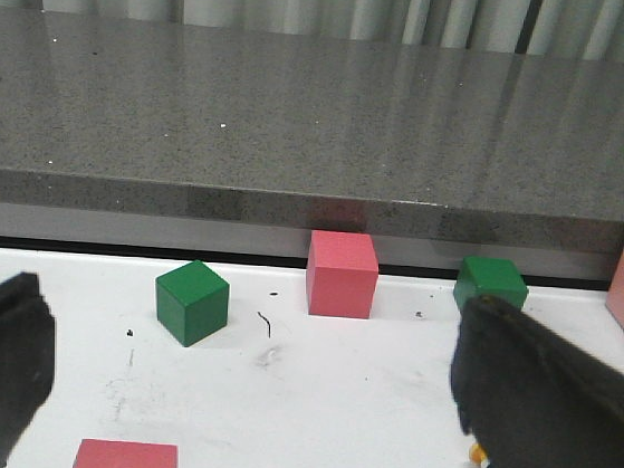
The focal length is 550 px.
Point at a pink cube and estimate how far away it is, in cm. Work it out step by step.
Location: (342, 267)
Endpoints: (338, 315), (345, 233)
Span in pixels = sqrt((345 - 338)^2 + (315 - 233)^2) = 82 px
Real span ≈ 8.0 cm
Depth = focal length * real span / span in pixels = 550 * 8.0 / 82 = 53.7 cm
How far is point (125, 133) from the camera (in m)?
0.629
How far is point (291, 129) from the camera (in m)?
0.683
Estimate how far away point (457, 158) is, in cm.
65.4
